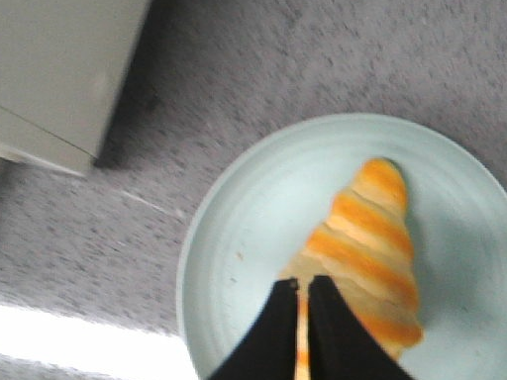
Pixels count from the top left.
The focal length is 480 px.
Is the striped croissant roll located at 366,252 less than 0.3 meters from the gripper's fingertips? (Y/N)
Y
Does the end effector need a leftward or rightward shift to align with the pale green plate located at 245,252?
left
Along the approach direction, how far must the gripper still advance to reach the pale green plate located at 245,252, in m?
0.163
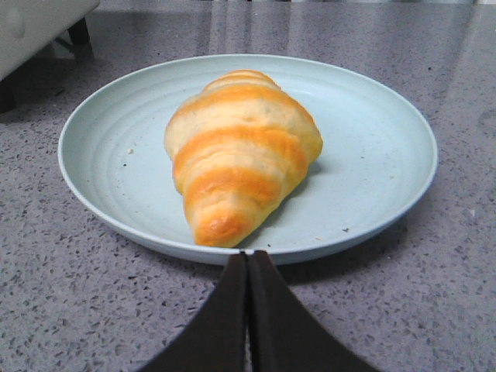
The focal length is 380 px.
Is the bread less than 0.03 meters from the gripper's fingertips? (Y/N)
N
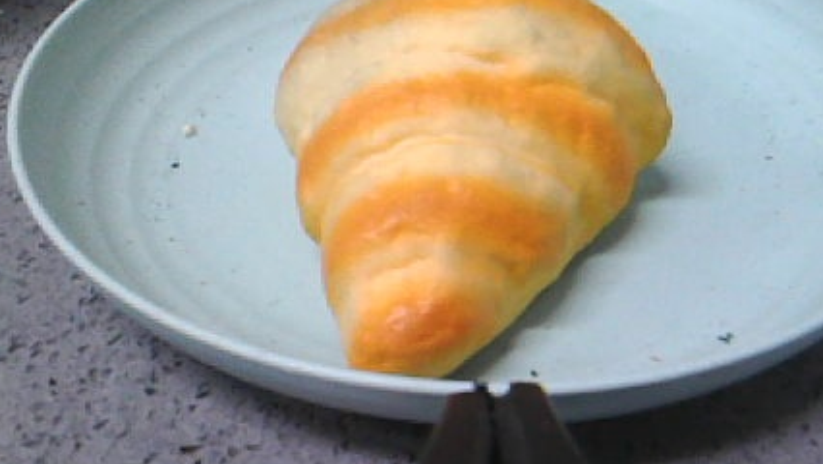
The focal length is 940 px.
Is the bread less than 0.11 meters from the gripper's fingertips? (Y/N)
Y
